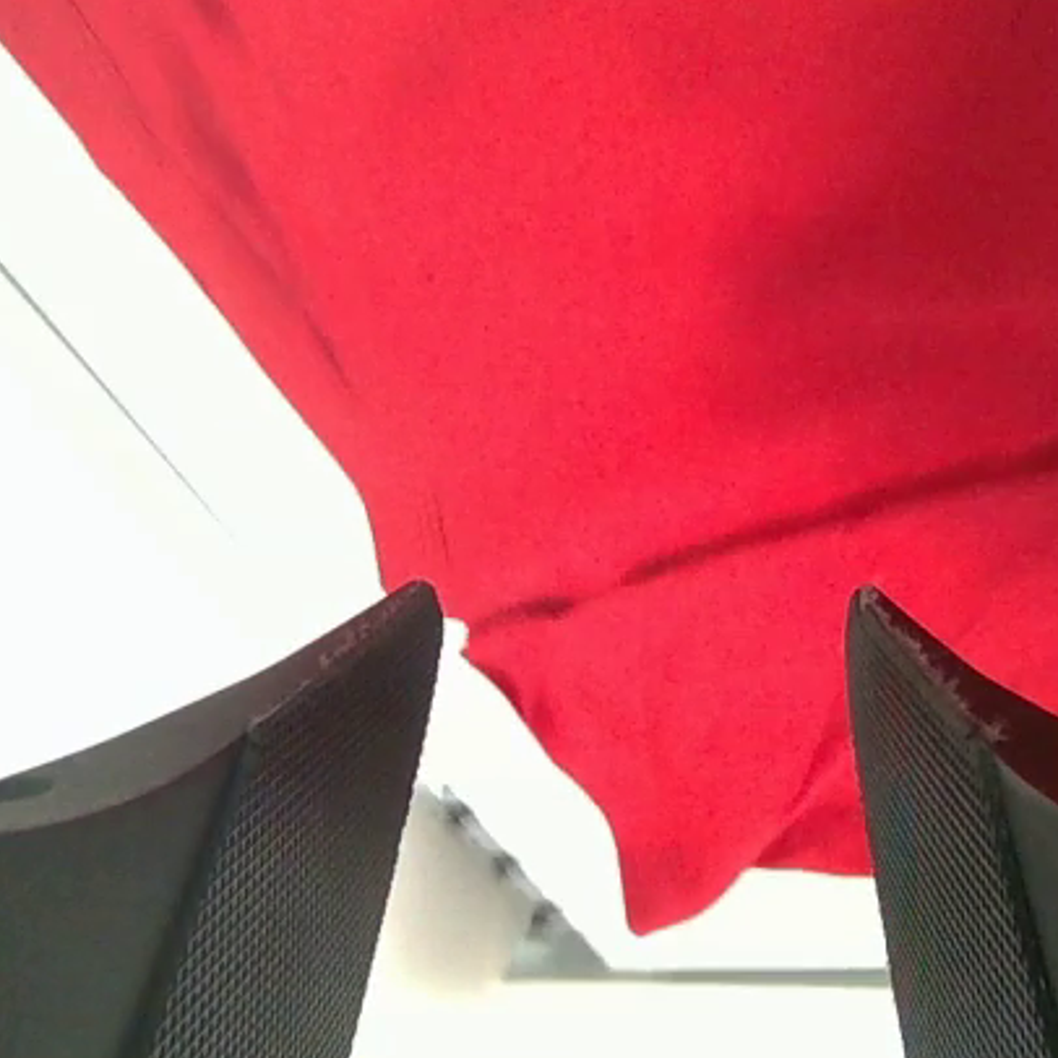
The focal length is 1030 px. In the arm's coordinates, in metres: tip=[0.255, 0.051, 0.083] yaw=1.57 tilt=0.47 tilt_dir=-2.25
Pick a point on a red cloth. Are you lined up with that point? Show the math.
Red cloth: at (994, 235)
Going straight down, the gripper lands at: (775, 387)
Offset right in the image ≈ 0.036 m
Offset up in the image ≈ 0.037 m
Image right, in the arm's axes = (cos(yaw), sin(yaw)) = (cos(1.57), sin(1.57)) = (0.001, 1.000)
Image up, in the arm's axes = (-sin(yaw), cos(yaw)) = (-1.000, 0.001)
Move = offset right × image right + offset up × image up = 0.036 × (0.001, 1.000) + 0.037 × (-1.000, 0.001) = (-0.037, 0.036) m
Target = tip + move = (0.255, 0.051) + (-0.037, 0.036) = (0.218, 0.087) m
Length of the move = √((-0.037)² + 0.036²) = 0.052 m
Lined up (within 0.02 m)? 0.052 ≥ 0.02, so no
